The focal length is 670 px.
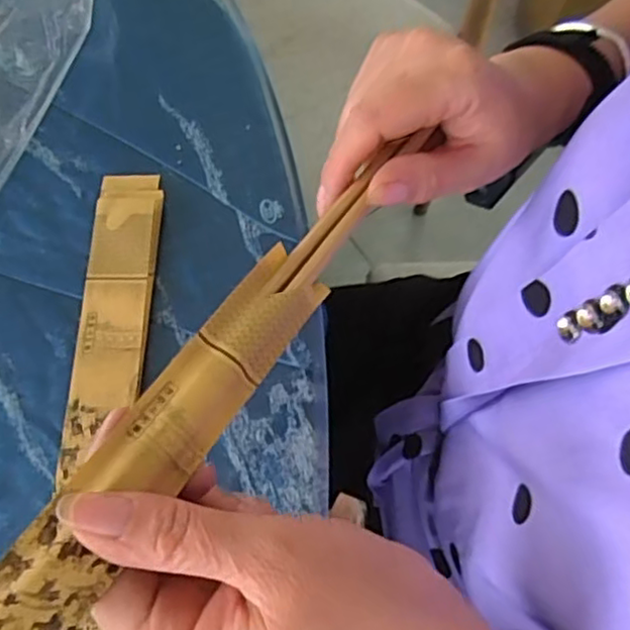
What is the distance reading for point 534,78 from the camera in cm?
33.4

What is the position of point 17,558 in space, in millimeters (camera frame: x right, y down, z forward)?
(-83, 66, 189)

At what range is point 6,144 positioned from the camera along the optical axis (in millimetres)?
358

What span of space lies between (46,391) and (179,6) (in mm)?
263

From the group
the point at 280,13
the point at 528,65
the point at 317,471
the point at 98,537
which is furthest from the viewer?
the point at 280,13

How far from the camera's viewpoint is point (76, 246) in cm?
34.2

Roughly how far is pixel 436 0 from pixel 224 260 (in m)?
1.42

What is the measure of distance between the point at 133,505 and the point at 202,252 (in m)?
0.17

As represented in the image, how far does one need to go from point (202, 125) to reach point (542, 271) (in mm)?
204

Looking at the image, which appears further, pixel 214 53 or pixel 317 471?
pixel 214 53

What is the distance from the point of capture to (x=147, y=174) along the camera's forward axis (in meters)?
0.36

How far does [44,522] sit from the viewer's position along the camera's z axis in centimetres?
19.4

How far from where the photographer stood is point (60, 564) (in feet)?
0.62

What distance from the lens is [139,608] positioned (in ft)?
0.64

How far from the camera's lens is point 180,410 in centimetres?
21.3

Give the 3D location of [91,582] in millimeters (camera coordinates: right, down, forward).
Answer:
(-64, 74, 195)

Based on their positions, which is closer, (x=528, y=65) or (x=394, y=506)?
(x=528, y=65)

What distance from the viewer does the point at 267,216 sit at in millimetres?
353

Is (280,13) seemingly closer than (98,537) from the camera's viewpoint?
No

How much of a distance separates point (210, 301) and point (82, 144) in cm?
12.6

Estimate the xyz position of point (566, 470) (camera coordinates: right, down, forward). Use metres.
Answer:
(0.088, 0.053, 0.251)

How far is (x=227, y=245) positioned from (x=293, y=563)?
189mm

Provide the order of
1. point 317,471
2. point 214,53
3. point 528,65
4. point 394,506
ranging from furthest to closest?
point 394,506 > point 214,53 > point 528,65 > point 317,471
